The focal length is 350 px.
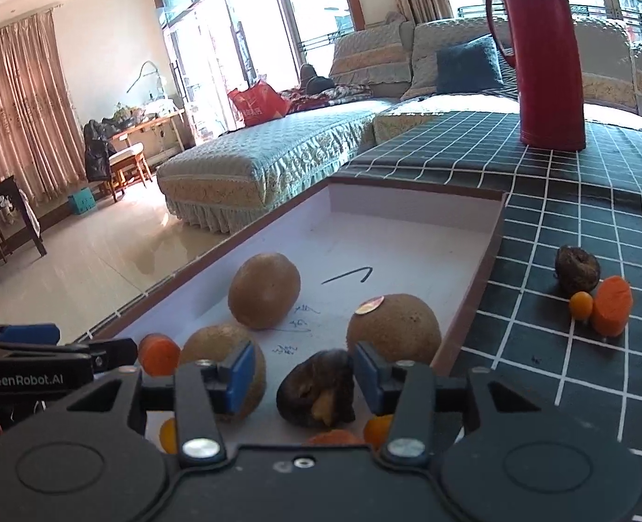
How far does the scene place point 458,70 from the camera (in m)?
1.625

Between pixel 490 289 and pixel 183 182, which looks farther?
pixel 183 182

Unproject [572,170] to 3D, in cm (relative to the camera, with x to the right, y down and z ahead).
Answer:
(36.0, -13.1, 39.1)

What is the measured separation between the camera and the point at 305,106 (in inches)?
77.50

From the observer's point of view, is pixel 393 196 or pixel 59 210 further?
pixel 59 210

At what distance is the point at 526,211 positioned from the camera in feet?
1.157

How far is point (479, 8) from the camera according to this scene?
5.892 feet

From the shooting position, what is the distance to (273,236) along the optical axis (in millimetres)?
351

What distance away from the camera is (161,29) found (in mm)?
3499

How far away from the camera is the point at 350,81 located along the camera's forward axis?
2.260 m

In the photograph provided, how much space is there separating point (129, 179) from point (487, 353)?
4426mm

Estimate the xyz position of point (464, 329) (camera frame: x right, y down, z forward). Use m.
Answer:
(0.090, 0.042, 0.203)

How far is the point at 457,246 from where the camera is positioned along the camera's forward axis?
0.311 meters

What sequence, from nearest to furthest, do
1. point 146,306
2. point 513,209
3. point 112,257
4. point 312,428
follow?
point 312,428 → point 146,306 → point 513,209 → point 112,257

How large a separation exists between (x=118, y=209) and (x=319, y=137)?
2.424 metres

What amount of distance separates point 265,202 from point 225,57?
295.5 cm

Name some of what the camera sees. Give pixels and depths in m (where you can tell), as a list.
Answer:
- dark wrinkled fruit [318, 391]: 0.169 m
- small orange fruit [581, 305]: 0.196 m
- shallow white tray [407, 211]: 0.366 m
- carrot chunk [611, 305]

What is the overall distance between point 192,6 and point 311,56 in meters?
1.946
